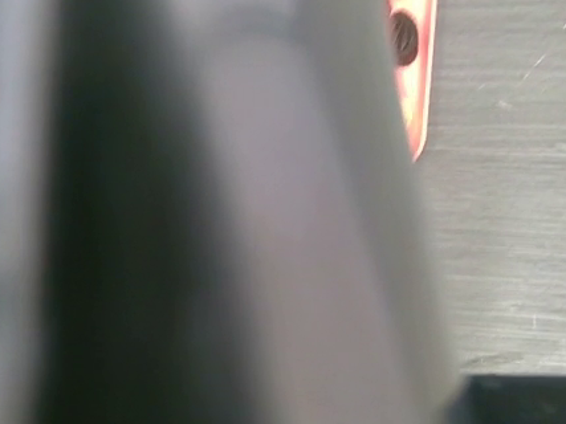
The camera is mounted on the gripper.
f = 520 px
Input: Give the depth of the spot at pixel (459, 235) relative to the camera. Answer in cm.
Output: Relative to the camera, the spot at pixel (459, 235) sits at a depth of 33.1 centimetres.
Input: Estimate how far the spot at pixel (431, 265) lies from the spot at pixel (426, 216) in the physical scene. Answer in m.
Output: Straight-line distance, the spot at pixel (426, 216) to the spot at pixel (431, 265): 0.032 metres.
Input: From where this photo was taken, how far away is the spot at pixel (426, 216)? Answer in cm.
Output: The spot at pixel (426, 216) has a depth from the camera of 33.7 centimetres.
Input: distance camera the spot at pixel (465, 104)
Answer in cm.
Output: The spot at pixel (465, 104) appears at a camera distance of 34.4 centimetres.
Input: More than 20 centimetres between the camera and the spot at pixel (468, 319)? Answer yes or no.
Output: yes
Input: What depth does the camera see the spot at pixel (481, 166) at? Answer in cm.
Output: The spot at pixel (481, 166) lies at roughly 33.5 centimetres from the camera.
